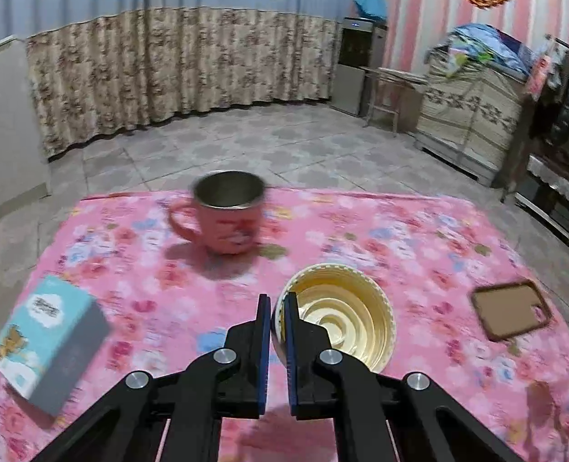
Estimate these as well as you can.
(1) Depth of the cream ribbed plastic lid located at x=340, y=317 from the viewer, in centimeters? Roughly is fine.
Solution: About 13 cm.
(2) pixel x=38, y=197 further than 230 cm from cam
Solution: no
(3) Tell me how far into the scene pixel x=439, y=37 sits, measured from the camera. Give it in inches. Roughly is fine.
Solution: About 71 in.
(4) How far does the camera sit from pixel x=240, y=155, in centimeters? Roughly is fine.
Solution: Close to 160 cm.
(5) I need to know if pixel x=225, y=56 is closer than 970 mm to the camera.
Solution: no
